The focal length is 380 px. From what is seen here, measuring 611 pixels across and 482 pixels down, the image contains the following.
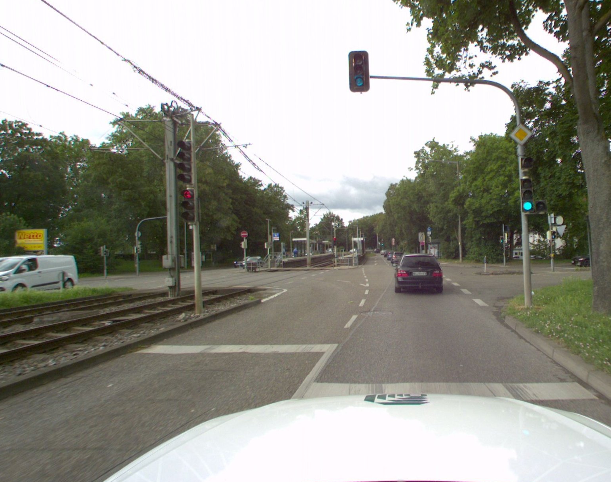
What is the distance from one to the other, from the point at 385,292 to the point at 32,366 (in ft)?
34.8

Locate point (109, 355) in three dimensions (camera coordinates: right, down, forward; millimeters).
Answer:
(-2810, 1705, 6535)

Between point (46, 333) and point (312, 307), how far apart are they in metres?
5.75

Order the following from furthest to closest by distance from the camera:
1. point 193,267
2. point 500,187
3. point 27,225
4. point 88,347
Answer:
point 27,225, point 500,187, point 193,267, point 88,347

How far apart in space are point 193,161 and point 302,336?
5.69 m

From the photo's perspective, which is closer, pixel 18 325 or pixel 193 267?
pixel 193 267

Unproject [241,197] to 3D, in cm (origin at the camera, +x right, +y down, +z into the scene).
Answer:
(-1011, -736, 7078)

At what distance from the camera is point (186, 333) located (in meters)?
8.28

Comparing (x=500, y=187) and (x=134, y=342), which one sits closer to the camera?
(x=134, y=342)

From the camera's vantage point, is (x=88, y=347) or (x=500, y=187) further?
(x=500, y=187)

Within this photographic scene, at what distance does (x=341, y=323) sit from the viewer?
8.27 m

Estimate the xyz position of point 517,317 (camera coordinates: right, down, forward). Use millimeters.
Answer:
(4235, 1515, 6937)

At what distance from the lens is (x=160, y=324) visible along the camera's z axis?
383 inches

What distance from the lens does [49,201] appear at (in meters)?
55.8

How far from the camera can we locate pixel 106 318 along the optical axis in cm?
1131

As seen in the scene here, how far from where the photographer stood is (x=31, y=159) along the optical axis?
176ft

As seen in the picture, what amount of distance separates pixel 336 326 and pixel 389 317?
1.55 meters

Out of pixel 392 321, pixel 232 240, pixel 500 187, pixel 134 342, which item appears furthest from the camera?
pixel 232 240

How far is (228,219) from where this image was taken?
203 feet

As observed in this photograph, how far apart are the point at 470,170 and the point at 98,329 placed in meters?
37.8

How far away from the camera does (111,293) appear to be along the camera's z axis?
726 inches

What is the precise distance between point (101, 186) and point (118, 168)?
3.25 meters

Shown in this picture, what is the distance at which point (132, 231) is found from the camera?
173 feet
